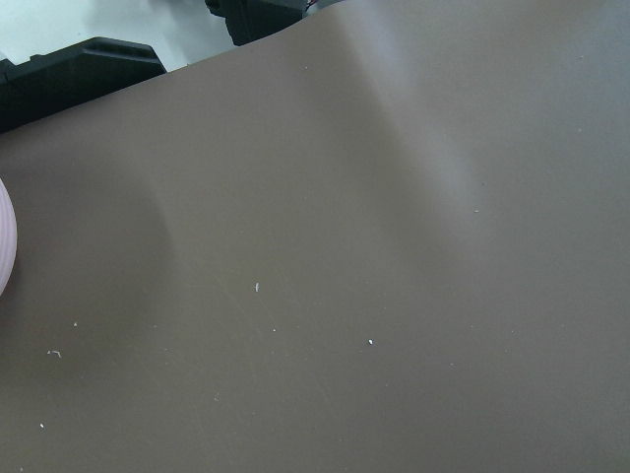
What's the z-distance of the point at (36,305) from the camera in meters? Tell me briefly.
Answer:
It's about 0.366 metres away.
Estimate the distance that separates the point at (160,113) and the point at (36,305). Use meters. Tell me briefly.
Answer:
Best guess: 0.187 metres.
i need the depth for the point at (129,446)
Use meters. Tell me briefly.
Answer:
0.350 metres or so.
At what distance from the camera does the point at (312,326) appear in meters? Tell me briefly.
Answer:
The depth is 0.365 metres.
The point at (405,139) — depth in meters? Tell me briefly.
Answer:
About 0.390 metres.
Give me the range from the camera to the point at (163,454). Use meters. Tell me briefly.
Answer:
I'd say 0.349 metres.
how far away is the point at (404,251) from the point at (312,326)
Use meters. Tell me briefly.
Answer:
Roughly 0.096 metres.
